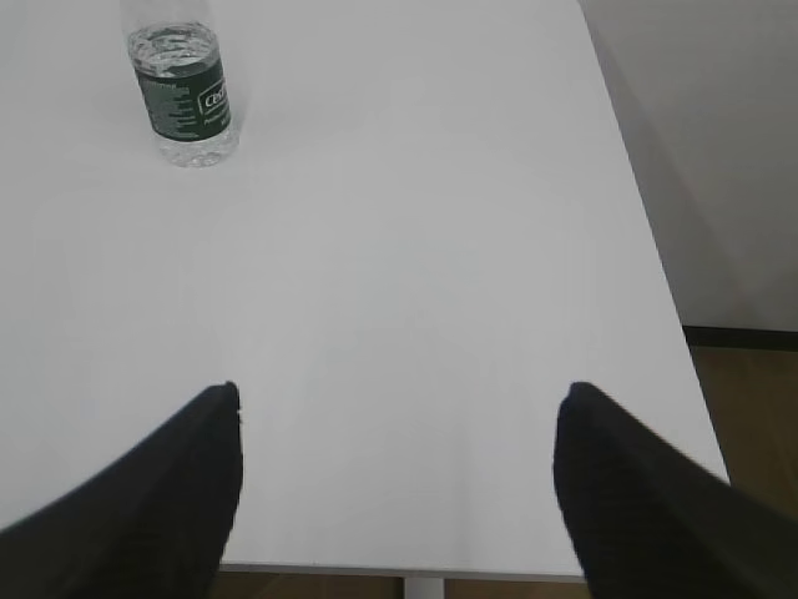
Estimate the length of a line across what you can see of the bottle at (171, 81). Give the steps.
Physical span ≈ 5.6 cm
Edge pixels: (141, 88), (222, 70)
Span in the image = √((222 - 141)² + (88 - 70)²) = 83 px
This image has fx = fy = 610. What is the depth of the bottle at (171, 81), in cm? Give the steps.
Depth = focal length × physical span / span in the image = 610 × 5.6 / 83 = 41.2 cm
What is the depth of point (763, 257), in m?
1.005
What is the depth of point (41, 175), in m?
0.456
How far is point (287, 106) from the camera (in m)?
0.530
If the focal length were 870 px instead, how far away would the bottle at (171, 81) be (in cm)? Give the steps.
Depth = focal length × physical span / span in the image = 870 × 5.6 / 83 = 58.7 cm
